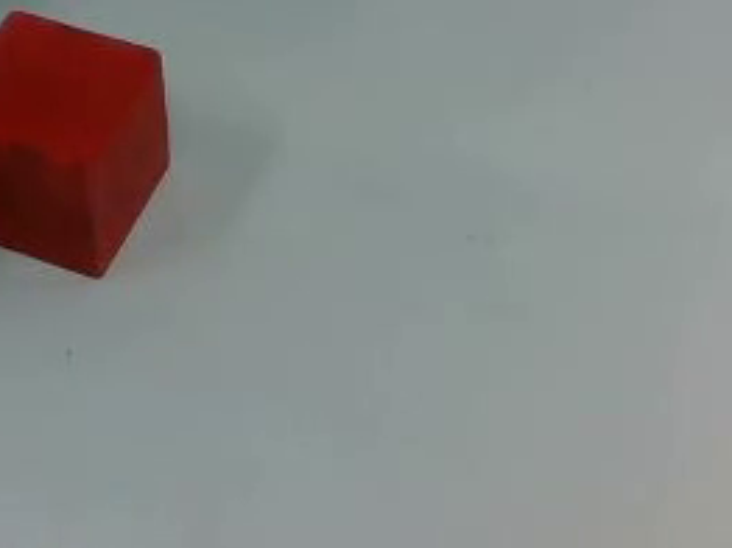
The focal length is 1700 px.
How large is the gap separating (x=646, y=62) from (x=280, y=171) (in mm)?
122

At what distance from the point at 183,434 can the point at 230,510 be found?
0.086ft

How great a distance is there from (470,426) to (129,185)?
0.117 metres

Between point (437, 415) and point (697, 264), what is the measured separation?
9.1 centimetres

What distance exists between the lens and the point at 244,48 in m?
0.543

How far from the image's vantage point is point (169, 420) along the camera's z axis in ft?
1.494

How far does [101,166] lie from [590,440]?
0.485 feet

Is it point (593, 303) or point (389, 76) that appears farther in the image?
point (389, 76)

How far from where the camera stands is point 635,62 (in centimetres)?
54.5

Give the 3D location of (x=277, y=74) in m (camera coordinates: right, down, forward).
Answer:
(-0.028, -0.063, 0.537)

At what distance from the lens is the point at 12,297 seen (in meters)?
0.478

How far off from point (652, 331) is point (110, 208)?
15.3cm

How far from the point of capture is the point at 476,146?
20.50 inches

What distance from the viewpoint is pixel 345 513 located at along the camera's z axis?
44.1cm

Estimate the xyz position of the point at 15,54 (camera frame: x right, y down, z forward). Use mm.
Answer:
(-98, -62, 470)

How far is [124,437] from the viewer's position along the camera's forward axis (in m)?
0.452

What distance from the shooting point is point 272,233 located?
49.6 centimetres

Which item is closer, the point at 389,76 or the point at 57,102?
the point at 57,102

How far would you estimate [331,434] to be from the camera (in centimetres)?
45.5

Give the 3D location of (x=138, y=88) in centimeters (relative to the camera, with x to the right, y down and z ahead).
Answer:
(-6.3, -5.1, 46.5)
